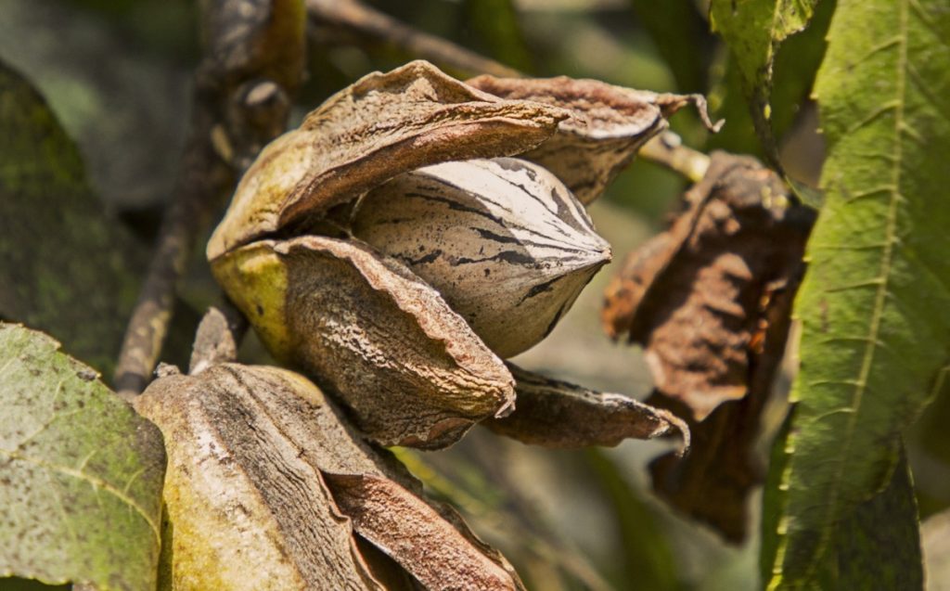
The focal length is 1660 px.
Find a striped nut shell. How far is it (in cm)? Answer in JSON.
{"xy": [489, 243], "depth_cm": 18.9}
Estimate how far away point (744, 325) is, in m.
0.224
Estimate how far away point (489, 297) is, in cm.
18.9
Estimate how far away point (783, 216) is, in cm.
22.1
